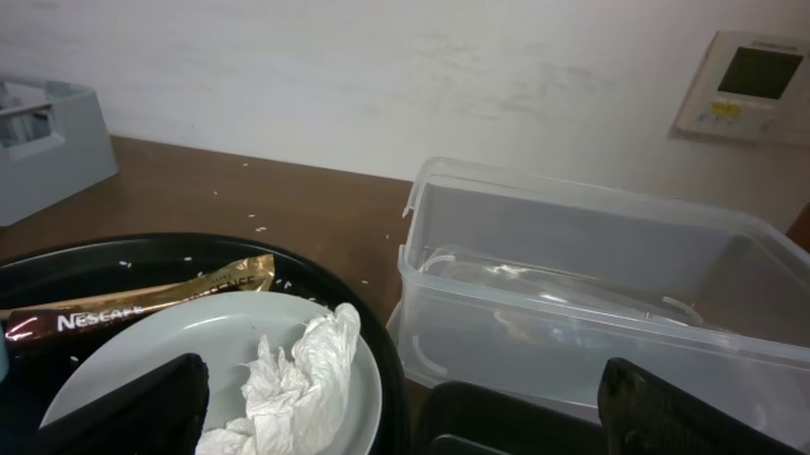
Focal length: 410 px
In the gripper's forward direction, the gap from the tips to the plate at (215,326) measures 168 mm.
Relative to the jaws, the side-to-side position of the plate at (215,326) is 136 mm left.
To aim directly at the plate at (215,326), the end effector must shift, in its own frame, down.
